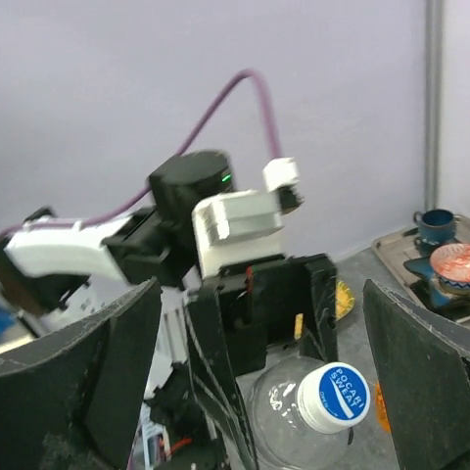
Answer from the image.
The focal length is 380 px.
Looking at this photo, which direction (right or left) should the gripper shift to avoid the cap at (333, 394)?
Left.
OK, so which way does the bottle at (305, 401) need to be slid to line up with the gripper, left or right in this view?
Left.
